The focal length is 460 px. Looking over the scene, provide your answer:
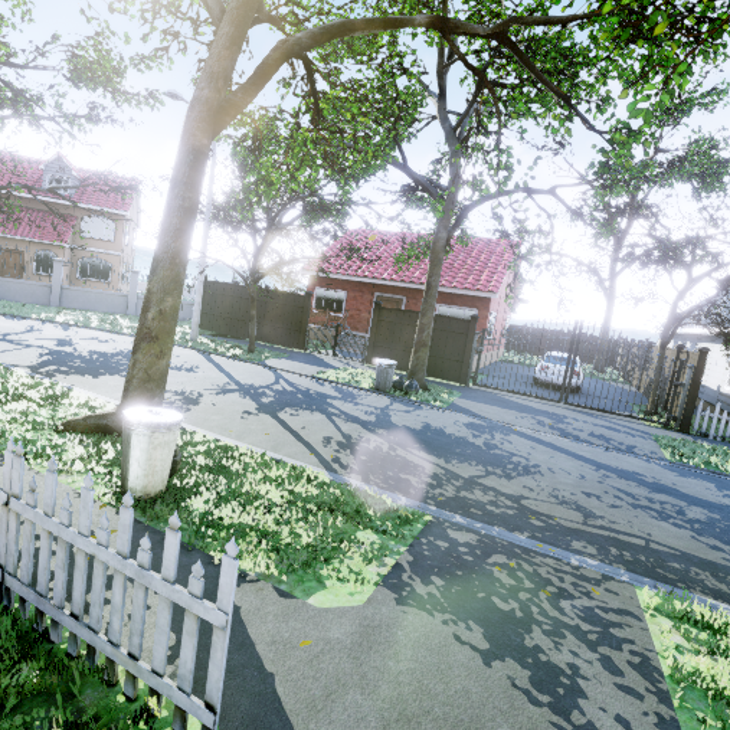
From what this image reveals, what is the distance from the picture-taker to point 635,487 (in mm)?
9049

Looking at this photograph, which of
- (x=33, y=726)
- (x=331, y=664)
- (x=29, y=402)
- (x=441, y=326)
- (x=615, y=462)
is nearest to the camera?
(x=33, y=726)

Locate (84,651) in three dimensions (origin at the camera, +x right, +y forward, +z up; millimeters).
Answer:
(-1879, 3008, -1910)

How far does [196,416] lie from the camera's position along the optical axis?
348 inches

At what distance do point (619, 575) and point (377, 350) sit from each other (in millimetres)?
13452

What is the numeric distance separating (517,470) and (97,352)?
39.8 ft

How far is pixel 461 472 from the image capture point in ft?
26.9

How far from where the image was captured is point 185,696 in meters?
2.56

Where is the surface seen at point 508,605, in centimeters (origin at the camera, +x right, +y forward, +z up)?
(132, 449, -224)

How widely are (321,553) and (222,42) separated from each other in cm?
680

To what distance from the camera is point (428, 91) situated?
17.1 m

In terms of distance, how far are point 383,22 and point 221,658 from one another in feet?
26.8

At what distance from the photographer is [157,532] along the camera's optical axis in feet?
14.8

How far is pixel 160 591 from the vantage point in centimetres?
259

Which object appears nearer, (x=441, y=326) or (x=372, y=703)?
(x=372, y=703)

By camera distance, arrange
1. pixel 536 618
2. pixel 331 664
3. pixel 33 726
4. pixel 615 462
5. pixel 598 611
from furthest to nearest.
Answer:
1. pixel 615 462
2. pixel 598 611
3. pixel 536 618
4. pixel 331 664
5. pixel 33 726

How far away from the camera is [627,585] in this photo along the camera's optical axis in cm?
545

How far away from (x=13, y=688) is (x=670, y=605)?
19.0 feet

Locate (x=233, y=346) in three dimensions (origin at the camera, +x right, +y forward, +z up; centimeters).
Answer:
(-543, 1857, 78)

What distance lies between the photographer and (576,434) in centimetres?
1279

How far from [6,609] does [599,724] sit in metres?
4.17

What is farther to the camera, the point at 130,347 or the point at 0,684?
the point at 130,347
